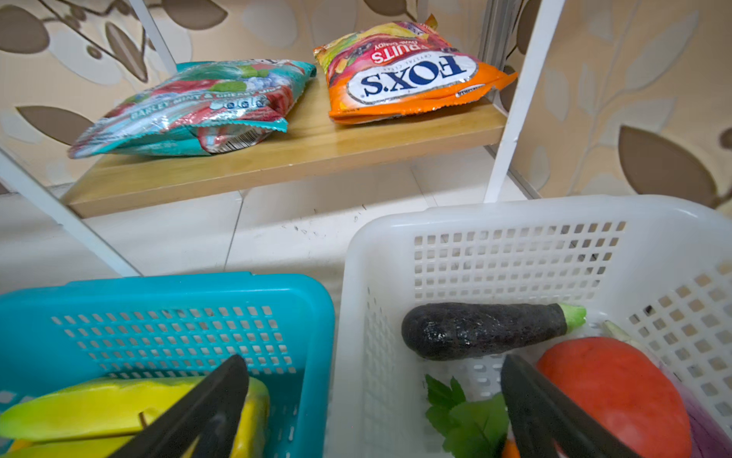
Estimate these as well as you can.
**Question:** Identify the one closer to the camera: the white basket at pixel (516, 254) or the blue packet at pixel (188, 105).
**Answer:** the blue packet

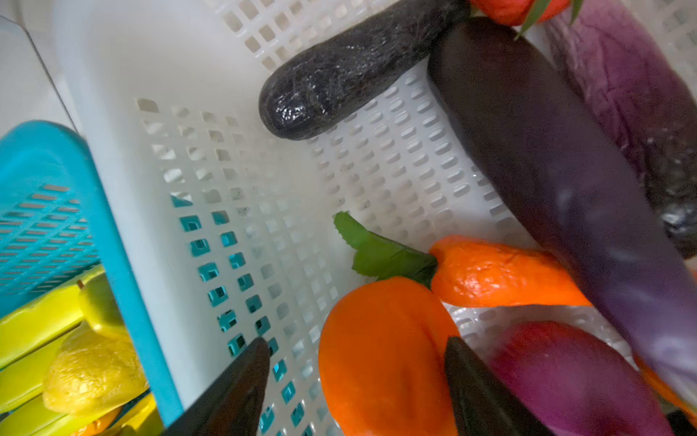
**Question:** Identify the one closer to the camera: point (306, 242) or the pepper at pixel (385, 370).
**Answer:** the pepper at pixel (385, 370)

